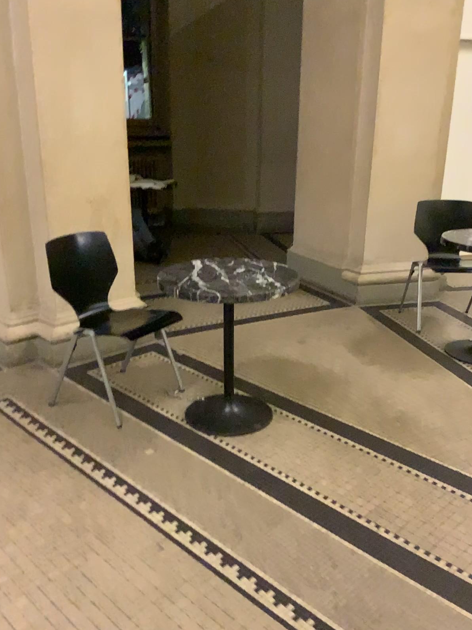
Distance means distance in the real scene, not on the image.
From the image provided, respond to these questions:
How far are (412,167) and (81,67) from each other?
102 inches

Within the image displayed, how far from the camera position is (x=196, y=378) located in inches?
136

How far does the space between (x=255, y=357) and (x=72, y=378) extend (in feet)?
3.47

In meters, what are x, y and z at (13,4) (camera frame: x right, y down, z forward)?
(-1.13, -1.58, 3.26)

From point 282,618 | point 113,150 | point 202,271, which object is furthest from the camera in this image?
point 113,150

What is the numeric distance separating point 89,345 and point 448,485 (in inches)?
85.4

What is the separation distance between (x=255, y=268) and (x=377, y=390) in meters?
1.01

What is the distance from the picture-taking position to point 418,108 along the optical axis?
4674 millimetres

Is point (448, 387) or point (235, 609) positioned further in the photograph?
point (448, 387)

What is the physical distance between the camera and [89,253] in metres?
3.00

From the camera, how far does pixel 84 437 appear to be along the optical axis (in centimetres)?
286

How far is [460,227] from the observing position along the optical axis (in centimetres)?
448

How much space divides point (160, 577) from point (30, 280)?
7.22 ft

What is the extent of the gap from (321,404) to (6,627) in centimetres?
181

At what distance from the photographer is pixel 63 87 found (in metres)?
3.37

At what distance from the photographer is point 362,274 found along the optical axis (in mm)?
4888

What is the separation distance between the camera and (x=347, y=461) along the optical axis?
2.67 meters

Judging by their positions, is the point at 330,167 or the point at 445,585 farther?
the point at 330,167

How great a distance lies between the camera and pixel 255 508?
235 centimetres

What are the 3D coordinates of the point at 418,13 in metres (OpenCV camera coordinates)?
(1.27, -2.08, 4.39)

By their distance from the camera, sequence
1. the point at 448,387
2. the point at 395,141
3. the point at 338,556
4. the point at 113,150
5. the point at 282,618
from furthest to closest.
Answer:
1. the point at 395,141
2. the point at 113,150
3. the point at 448,387
4. the point at 338,556
5. the point at 282,618

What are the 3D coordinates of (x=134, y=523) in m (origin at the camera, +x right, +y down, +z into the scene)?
(-0.37, 0.76, 2.27)

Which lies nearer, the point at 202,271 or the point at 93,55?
the point at 202,271
